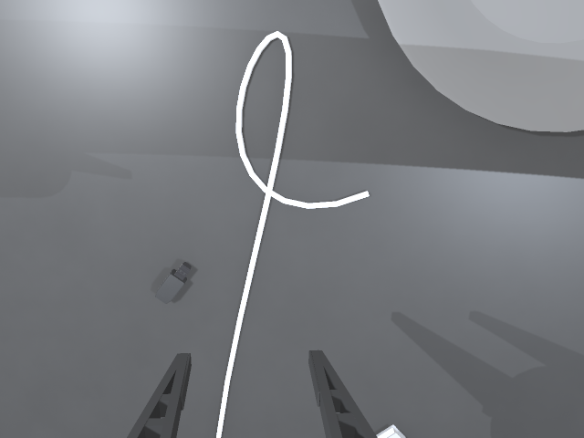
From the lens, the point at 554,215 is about thirty-six centimetres away.
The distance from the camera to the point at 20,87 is thirty-two centimetres.
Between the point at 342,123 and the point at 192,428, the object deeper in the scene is the point at 192,428.
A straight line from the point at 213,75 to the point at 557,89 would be twenty-three centimetres long.
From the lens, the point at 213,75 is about thirty-two centimetres away.
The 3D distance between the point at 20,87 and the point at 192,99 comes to thirteen centimetres.
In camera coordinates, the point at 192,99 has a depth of thirty-three centimetres.
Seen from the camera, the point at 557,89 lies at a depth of thirty-two centimetres.
